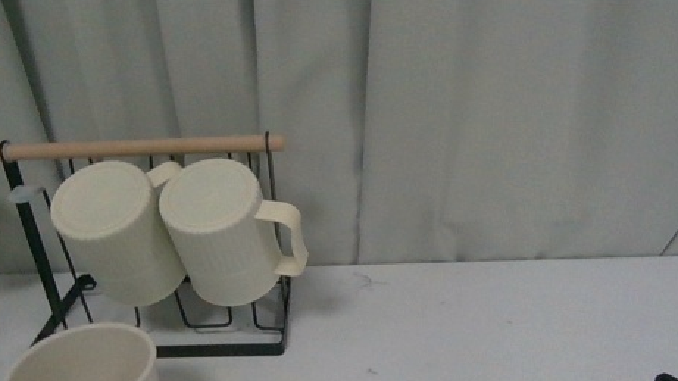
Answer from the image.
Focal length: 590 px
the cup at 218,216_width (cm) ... 9
